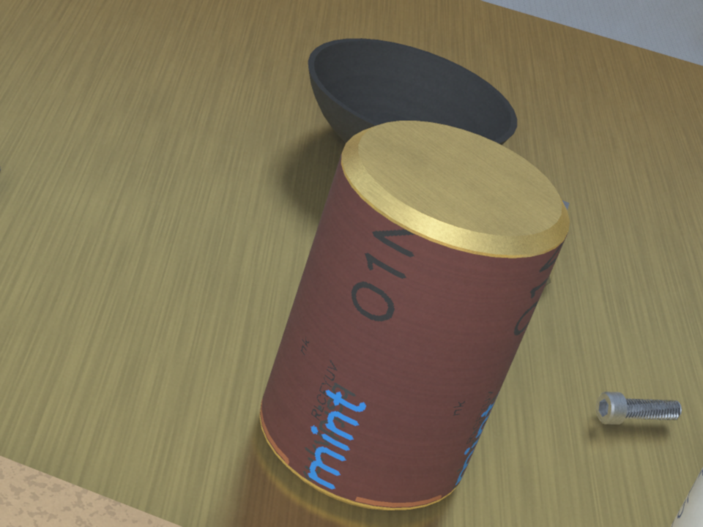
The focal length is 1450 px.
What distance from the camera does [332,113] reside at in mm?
658

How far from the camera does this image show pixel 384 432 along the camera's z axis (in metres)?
0.452

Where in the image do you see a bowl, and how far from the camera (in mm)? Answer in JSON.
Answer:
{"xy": [403, 90], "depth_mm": 727}

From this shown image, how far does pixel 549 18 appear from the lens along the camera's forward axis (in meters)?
3.639

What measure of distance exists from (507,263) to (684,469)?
16.5cm

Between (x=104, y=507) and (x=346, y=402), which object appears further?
(x=346, y=402)

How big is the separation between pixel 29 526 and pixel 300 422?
0.119 metres

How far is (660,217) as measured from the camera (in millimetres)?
720

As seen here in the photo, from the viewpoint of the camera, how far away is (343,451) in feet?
1.505

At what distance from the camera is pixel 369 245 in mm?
427

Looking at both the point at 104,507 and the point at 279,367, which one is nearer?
the point at 104,507

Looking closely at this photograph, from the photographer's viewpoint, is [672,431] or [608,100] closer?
[672,431]

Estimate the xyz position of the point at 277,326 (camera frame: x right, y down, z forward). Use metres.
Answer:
(-0.028, 0.024, 0.546)

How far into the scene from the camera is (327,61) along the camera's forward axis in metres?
0.701

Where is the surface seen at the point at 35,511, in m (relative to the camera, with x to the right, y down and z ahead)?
(-0.081, 0.064, 0.372)

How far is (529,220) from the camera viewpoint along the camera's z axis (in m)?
0.434

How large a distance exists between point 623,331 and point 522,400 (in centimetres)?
8.6

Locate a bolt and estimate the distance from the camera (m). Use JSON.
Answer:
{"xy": [634, 408], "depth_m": 0.553}

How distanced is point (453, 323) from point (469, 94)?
1.013 ft
